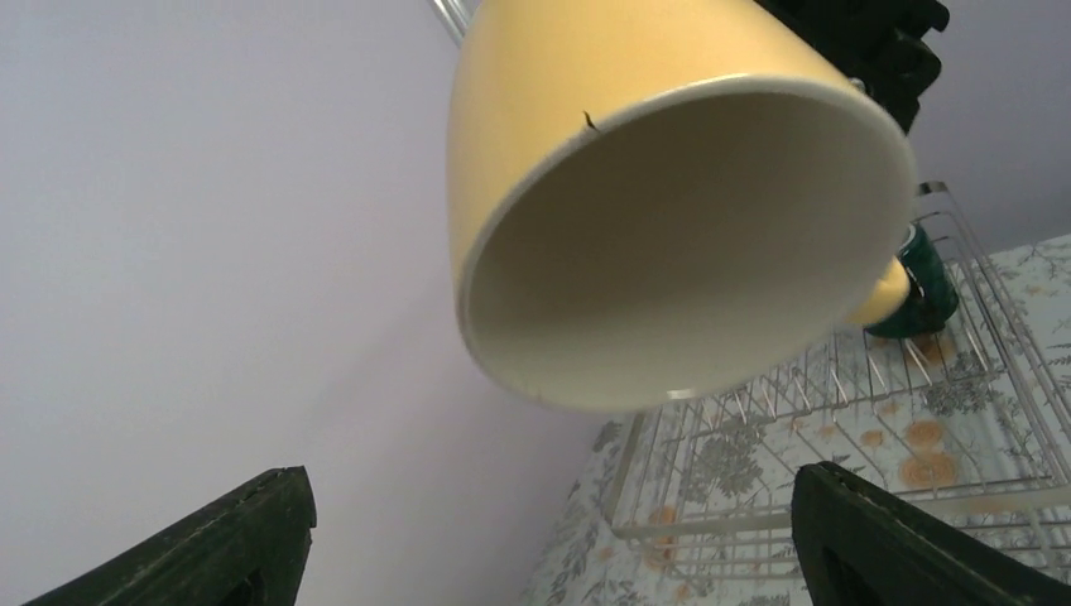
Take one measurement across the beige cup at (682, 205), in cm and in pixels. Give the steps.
Real size ≈ 7.5 cm
Endpoints: (450, 205), (908, 205)
Size in pixels = 908 - 450 = 458 px
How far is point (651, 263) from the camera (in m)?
0.132
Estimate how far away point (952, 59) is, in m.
0.560
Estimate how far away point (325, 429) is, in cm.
48.6
